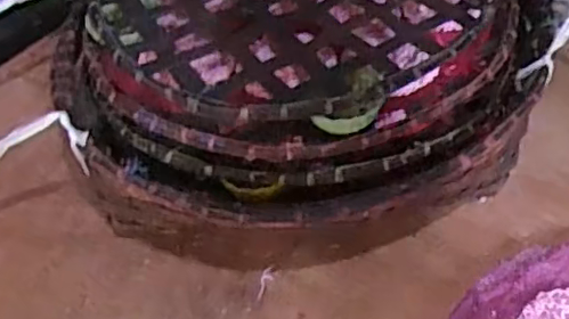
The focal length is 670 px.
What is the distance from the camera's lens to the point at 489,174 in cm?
54.0

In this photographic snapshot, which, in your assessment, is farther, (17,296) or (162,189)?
(17,296)

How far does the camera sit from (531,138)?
60.9cm

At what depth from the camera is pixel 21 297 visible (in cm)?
56.9

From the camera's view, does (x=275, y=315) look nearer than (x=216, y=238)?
Yes

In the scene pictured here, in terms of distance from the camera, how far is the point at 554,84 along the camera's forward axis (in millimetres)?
659

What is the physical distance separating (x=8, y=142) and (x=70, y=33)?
146mm

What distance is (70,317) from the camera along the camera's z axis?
0.55m

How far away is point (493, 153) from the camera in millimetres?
511

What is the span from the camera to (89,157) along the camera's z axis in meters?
0.54

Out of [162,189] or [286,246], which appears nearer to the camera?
[162,189]

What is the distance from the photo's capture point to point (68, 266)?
0.59 metres

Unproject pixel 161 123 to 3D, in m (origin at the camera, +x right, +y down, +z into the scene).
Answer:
(-0.092, -0.028, 0.523)

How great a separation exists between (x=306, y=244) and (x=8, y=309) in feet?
0.78

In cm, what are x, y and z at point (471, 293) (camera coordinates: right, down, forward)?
(14.3, 10.2, 50.2)

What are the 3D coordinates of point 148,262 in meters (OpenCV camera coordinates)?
(-0.109, 0.083, 0.568)

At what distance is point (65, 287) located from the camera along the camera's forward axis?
569mm

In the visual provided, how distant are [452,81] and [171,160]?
224 mm

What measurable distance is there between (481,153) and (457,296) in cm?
11.4

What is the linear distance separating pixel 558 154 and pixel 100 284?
1.349 feet

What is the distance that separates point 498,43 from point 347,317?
25.3 cm
